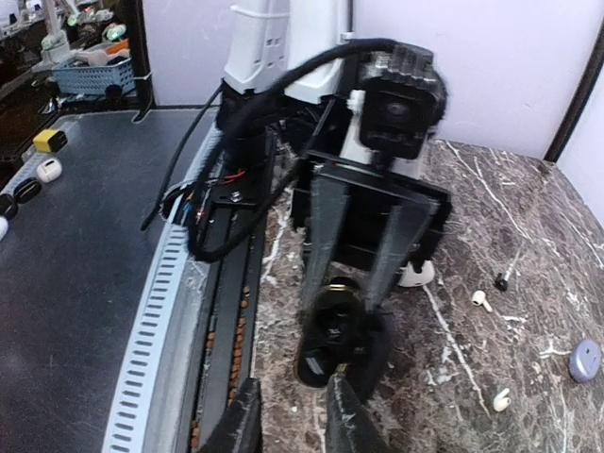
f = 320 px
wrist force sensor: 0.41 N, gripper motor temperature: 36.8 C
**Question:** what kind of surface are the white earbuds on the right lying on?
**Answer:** a brown marbled surface

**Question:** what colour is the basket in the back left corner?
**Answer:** blue

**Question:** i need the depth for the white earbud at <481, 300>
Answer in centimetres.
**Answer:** Estimated at 34.2 centimetres.

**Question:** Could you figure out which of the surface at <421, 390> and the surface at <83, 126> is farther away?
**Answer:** the surface at <83, 126>

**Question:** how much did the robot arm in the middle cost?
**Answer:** i can't tell the robot arm's price from a photo.

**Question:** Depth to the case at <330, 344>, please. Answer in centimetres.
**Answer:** It's roughly 13.2 centimetres from the lens.

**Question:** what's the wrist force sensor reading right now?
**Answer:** the wrist force sensor reads 0.41 N.

